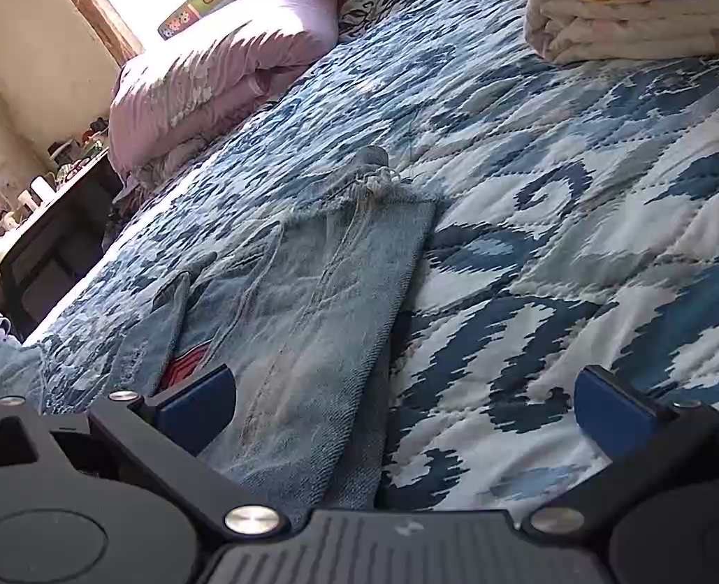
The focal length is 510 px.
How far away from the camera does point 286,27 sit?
3.479 ft

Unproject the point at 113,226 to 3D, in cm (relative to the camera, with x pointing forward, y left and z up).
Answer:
(172.0, 89.0, 21.7)

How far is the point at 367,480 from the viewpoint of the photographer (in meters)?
0.154

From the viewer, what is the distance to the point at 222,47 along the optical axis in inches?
41.65

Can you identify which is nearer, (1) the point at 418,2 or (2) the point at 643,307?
(2) the point at 643,307

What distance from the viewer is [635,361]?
128 millimetres

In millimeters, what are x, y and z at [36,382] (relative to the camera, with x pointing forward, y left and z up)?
(536, 391, -116)

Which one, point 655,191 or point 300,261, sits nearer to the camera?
point 655,191

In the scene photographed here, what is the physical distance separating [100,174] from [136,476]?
6.568 feet

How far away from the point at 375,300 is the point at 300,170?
0.880 feet

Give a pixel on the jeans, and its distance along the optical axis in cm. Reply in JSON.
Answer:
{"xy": [300, 313], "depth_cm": 23.8}

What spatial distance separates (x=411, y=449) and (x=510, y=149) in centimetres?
17.3

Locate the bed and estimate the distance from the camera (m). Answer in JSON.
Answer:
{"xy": [692, 229], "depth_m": 0.144}

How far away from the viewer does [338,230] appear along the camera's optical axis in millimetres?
272

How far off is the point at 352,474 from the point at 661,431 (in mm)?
102

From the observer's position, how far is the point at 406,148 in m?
0.347

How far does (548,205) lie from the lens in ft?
0.679

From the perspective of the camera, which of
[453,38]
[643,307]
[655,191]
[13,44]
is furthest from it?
[13,44]

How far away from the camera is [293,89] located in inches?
41.04
